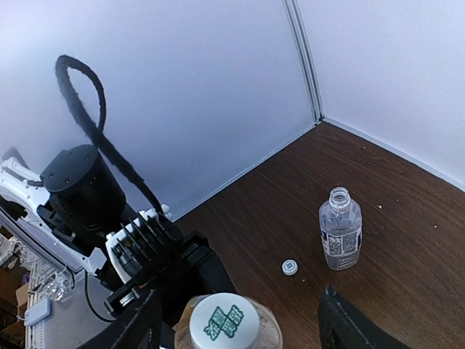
If the white cap at pixel (225, 320) were picked up and set down at the bottle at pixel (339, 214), it would have traveled across the image to the right.
toward the white cap at pixel (225, 320), the camera-relative depth direction for the bottle: closer
